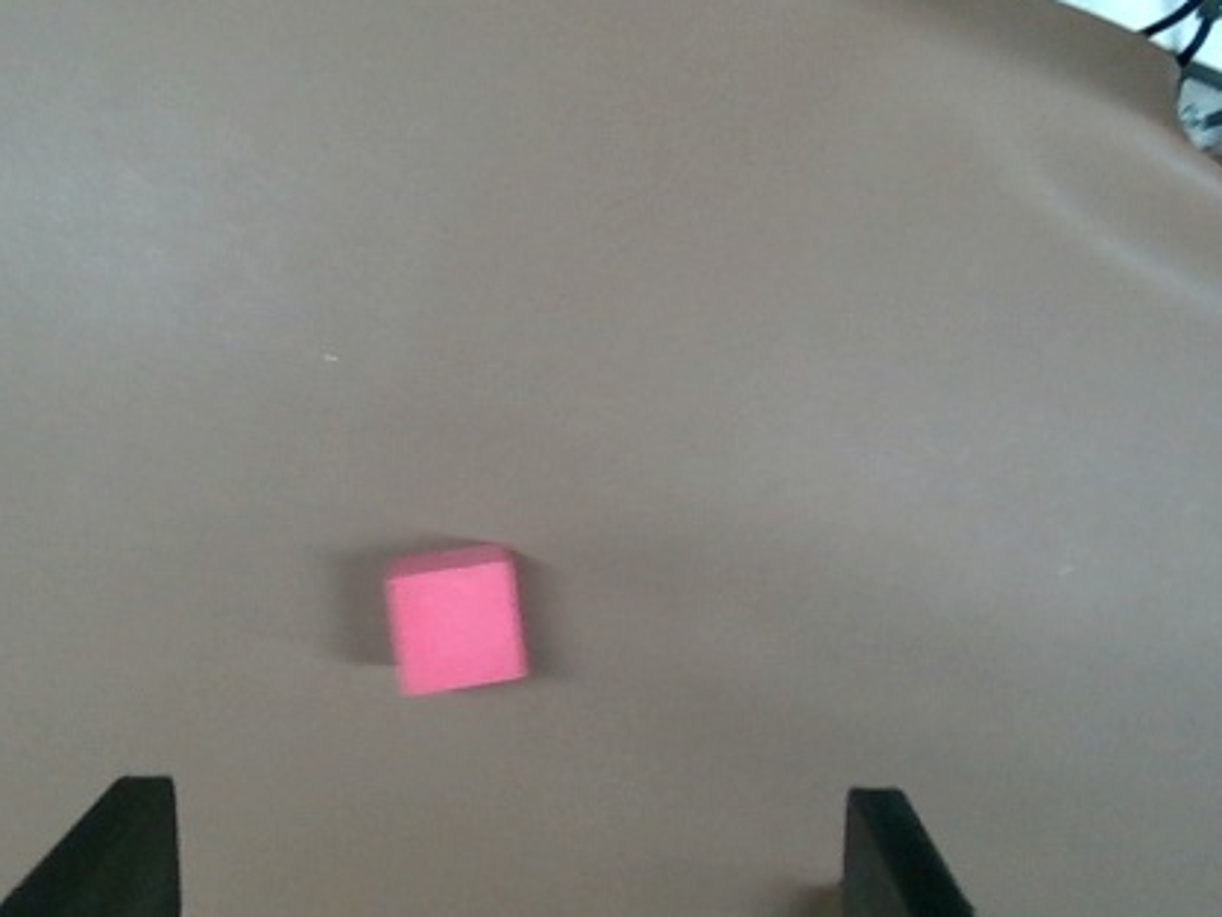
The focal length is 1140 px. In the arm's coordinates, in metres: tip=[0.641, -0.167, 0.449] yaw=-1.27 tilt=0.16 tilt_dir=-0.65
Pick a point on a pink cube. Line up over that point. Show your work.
Pink cube: pixel (452, 604)
Spot straight below the gripper: (459, 539)
Gap right in the image: about -0.004 m
Gap up in the image: about -0.026 m
Image right, in the arm's axes = (cos(yaw), sin(yaw)) = (cos(-1.27), sin(-1.27)) = (0.296, -0.955)
Image up, in the arm's axes = (-sin(yaw), cos(yaw)) = (0.955, 0.296)
Move = gap right * image right + gap up * image up = -0.004 * (0.296, -0.955) + (-0.026) * (0.955, 0.296) = (-0.026, -0.004) m
Target = tip + move = (0.641, -0.167) + (-0.026, -0.004) = (0.615, -0.171) m
Distance to move = sqrt((-0.026)^2 + (-0.004)^2) = 0.026 m
Lined up already (within 0.02 m)? 0.026 >= 0.02, so no
